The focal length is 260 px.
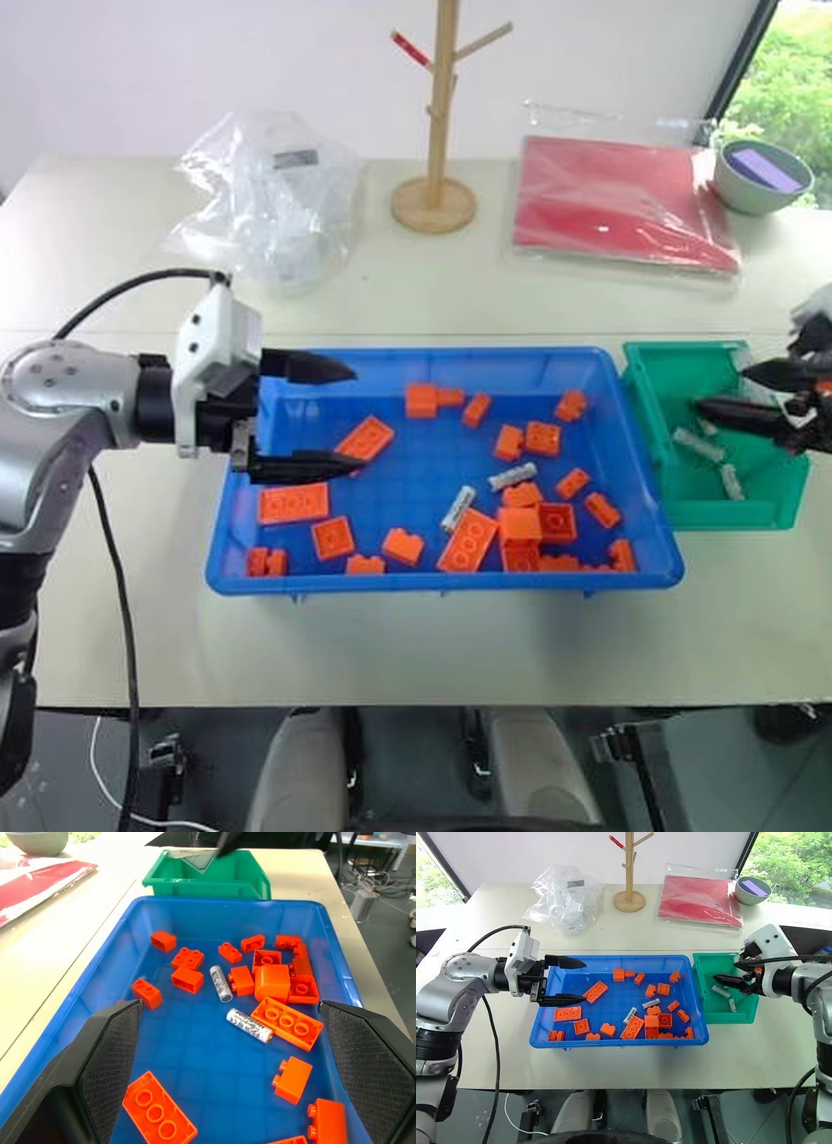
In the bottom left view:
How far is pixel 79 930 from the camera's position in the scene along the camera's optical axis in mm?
388

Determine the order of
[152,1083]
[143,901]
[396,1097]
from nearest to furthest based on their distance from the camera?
[396,1097] < [152,1083] < [143,901]

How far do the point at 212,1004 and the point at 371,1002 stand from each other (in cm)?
16.5

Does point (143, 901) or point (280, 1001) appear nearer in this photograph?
point (280, 1001)

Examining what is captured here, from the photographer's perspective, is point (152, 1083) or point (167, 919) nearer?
point (152, 1083)

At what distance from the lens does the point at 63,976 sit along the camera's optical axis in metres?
0.306

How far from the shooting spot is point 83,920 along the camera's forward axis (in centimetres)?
41.2

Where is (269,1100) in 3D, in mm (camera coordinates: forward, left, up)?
(191, -47, -84)

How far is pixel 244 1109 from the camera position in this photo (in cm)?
18.8

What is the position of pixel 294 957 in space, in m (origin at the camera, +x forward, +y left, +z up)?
(0.304, -0.104, 0.039)

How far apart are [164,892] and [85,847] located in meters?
0.518

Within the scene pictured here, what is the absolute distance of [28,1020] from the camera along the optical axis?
0.261 m

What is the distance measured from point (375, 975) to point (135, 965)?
27.9 cm

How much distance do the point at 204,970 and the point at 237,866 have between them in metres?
0.203

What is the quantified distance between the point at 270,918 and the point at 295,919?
0.100 feet

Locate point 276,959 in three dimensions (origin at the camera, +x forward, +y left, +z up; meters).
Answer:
(0.279, -0.076, 0.033)

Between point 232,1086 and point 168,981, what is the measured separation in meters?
0.135

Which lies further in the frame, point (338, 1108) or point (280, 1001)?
point (280, 1001)

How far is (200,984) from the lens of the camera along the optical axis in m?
0.272

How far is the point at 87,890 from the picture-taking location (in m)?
0.498

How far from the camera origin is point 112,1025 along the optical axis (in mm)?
72

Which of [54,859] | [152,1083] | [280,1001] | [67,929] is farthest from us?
[54,859]

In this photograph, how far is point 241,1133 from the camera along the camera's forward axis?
0.177 m
